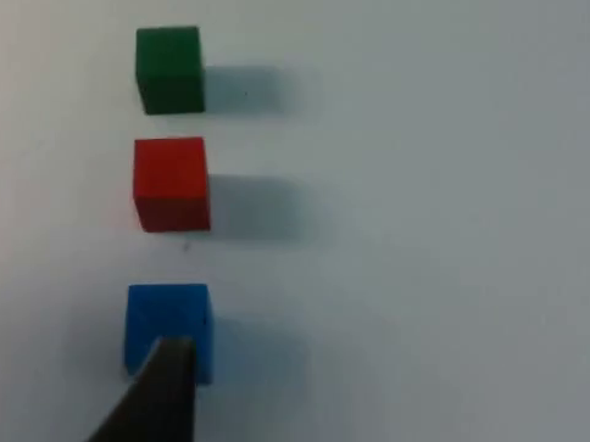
How about the red cube at (170, 166), does it exceed 10 cm across? True or false? False.
distance camera the red cube at (170, 166)
I need it in cm. I'd estimate 50.7 cm.
Depth reading at the blue cube at (161, 309), in cm? Maybe 44.6 cm.
Measure how far the red cube at (170, 166) and the blue cube at (161, 309) are from each other. I need it in cm. ~10.8 cm
